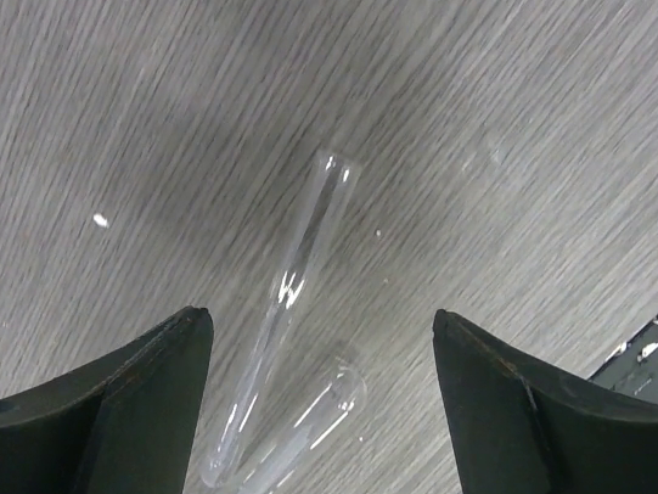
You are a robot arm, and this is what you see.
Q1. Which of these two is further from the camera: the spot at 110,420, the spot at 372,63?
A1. The spot at 372,63.

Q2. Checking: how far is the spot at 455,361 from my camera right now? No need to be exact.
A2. 125 mm.

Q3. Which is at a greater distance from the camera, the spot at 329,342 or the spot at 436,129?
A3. The spot at 329,342.

